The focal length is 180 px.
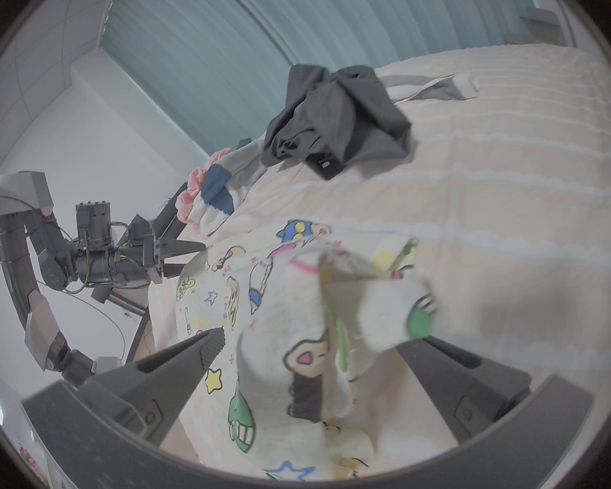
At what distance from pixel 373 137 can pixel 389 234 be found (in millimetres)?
125

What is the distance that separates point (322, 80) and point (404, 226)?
34.5 cm

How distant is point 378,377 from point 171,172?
96.39 inches

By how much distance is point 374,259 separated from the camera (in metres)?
0.140

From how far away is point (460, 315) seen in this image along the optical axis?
91mm

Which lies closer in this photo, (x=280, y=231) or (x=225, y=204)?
(x=280, y=231)

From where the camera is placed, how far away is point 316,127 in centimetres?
20.2

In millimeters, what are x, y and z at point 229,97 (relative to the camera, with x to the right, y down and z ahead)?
(-673, -1307, 1219)

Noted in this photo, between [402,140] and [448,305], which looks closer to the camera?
[448,305]

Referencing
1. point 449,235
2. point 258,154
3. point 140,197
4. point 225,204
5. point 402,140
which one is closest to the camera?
point 449,235

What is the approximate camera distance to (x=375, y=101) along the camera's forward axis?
16.0 centimetres

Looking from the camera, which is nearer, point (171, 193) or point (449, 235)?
point (449, 235)

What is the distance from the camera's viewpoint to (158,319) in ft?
1.161

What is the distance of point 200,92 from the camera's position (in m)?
1.197

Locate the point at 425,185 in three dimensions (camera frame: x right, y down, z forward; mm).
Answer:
(128, -63, 163)

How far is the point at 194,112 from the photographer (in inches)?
55.52

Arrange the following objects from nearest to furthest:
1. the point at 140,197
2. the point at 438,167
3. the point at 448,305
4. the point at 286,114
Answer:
the point at 448,305 → the point at 438,167 → the point at 286,114 → the point at 140,197

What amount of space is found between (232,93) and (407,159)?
68.37 inches

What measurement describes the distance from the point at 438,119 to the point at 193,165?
2.400 m

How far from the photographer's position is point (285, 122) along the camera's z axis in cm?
31.8

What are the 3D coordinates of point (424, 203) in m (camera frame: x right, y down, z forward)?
(0.118, -0.040, 0.154)

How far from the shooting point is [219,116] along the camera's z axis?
1414 millimetres

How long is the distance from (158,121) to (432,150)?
2.602 m
